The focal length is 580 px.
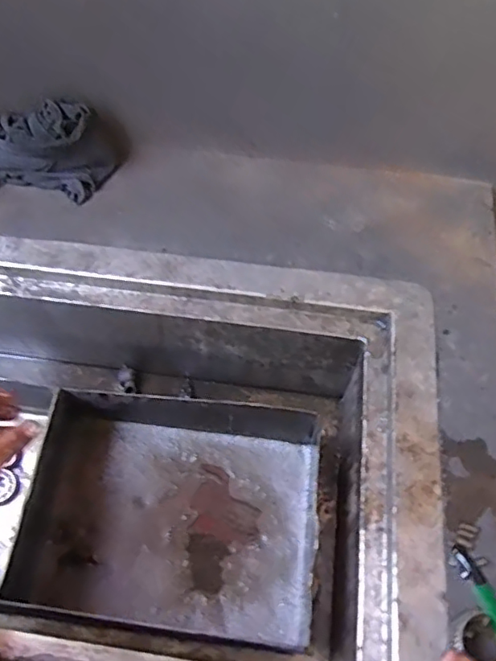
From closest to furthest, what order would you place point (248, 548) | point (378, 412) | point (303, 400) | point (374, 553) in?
point (374, 553), point (378, 412), point (248, 548), point (303, 400)

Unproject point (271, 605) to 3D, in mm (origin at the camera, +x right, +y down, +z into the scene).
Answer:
(29, 343, 728)

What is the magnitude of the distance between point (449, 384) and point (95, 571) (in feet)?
1.609

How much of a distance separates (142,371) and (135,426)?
3.86 inches

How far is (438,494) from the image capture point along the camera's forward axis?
2.016 feet

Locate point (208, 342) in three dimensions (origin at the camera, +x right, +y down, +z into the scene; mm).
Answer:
(-55, 17, 807)

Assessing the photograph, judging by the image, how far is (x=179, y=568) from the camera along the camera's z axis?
0.746m

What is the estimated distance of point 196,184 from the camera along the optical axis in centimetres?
82.5

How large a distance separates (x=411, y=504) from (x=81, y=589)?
1.361 ft

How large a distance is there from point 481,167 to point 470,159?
0.020 metres

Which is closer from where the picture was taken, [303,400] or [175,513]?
[175,513]

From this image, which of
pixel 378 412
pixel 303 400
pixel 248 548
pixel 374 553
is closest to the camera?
pixel 374 553

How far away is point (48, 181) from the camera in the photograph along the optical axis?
0.804 metres

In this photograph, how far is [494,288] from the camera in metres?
0.747

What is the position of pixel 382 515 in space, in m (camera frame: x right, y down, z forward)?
(0.142, 0.197, 0.627)

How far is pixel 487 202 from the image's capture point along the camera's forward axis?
2.692ft

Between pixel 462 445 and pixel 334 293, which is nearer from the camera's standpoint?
pixel 462 445

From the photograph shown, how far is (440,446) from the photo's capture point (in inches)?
25.17

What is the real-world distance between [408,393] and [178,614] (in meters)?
0.387

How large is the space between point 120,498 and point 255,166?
0.504 metres

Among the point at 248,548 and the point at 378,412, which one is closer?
the point at 378,412

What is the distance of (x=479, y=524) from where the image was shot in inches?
23.56

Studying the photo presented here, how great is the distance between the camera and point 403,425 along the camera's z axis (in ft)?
2.131
